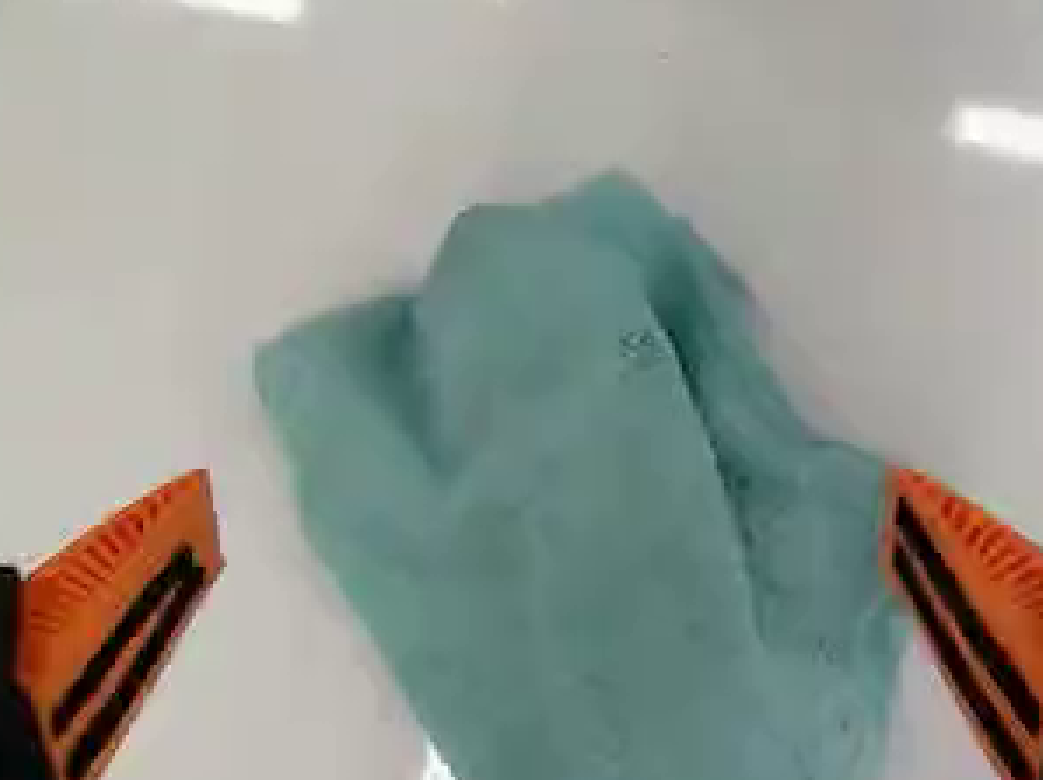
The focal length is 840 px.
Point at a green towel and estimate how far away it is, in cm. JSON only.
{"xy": [572, 508], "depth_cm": 23.5}
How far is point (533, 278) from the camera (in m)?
0.243
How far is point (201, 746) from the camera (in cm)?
27.6
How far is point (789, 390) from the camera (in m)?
0.287
